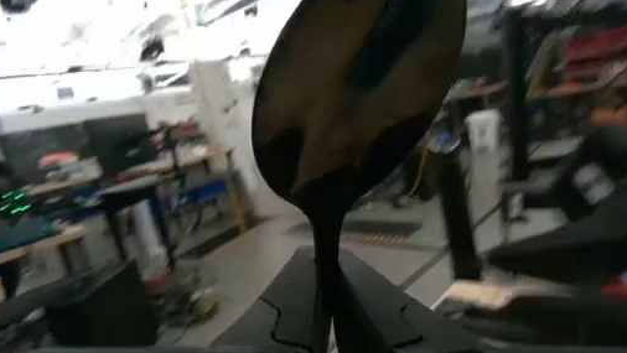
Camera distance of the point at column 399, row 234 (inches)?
Approximately 144.2 inches.

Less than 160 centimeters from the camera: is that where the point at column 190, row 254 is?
No

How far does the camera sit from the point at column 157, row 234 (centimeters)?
Estimated at 356.5 centimeters.

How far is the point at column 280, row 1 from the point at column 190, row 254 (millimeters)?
About 3380 millimeters, straight-line.

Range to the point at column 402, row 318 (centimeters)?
About 6.7 centimeters.

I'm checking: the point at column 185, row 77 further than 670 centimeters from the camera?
No

